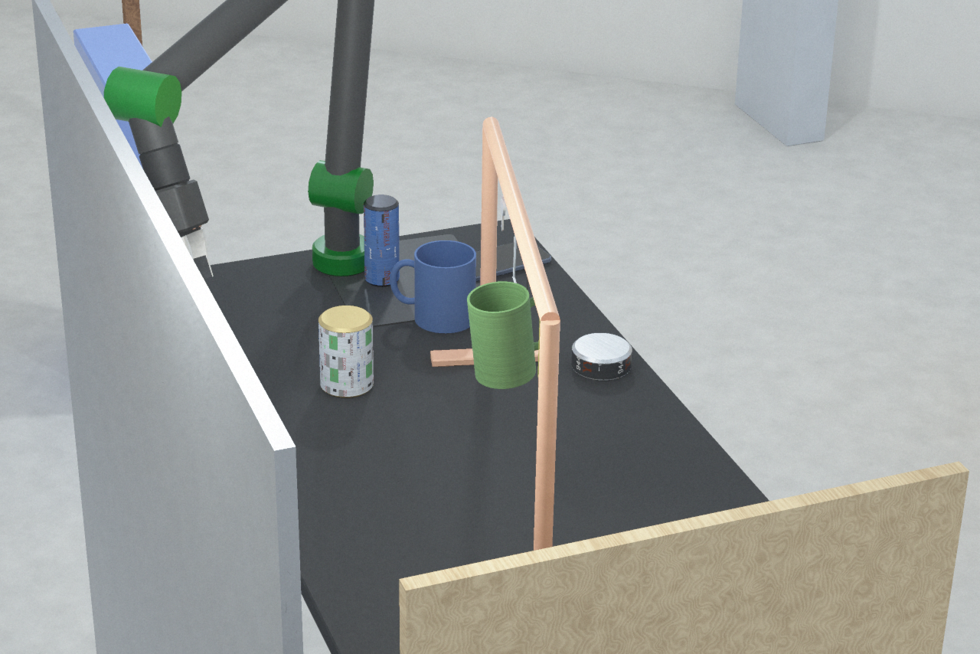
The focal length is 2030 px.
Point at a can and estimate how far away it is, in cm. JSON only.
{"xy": [380, 239], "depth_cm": 305.3}
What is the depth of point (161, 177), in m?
2.673
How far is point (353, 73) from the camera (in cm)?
302.3
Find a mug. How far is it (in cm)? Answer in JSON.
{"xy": [440, 285], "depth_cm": 293.5}
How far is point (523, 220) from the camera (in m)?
2.452
